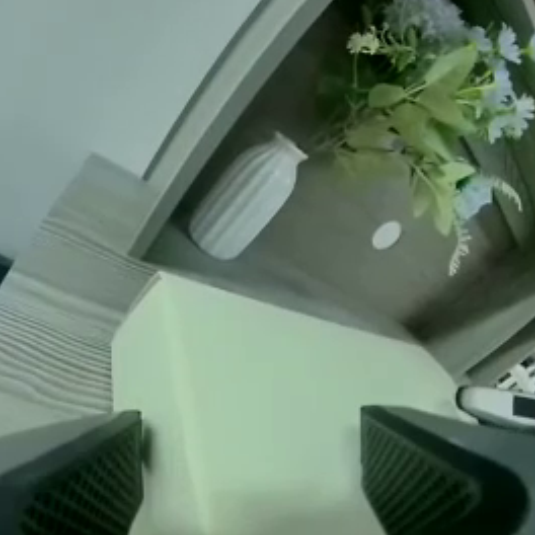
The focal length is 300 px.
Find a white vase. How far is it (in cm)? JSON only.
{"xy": [256, 185], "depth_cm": 25.8}
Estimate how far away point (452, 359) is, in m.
0.525
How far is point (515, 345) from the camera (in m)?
0.609
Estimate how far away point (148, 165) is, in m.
0.303
